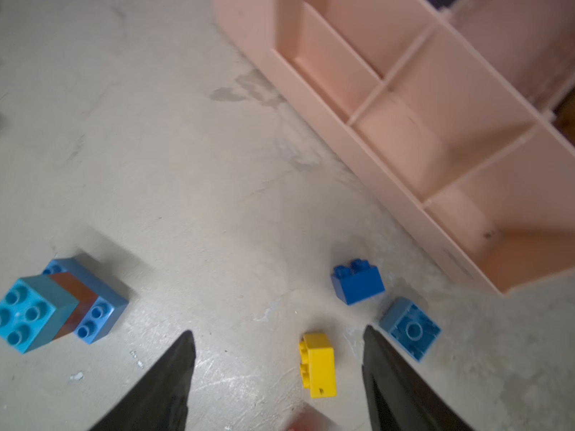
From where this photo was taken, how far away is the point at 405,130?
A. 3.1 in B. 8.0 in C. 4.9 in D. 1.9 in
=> B
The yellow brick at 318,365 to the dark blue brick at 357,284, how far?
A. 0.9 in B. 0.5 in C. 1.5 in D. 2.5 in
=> D
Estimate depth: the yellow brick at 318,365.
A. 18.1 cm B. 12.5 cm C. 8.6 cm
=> A
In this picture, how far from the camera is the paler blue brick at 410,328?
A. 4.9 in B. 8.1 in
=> B
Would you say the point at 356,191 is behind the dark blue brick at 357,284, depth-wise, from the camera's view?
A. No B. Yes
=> B
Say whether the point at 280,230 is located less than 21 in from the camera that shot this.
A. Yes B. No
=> A
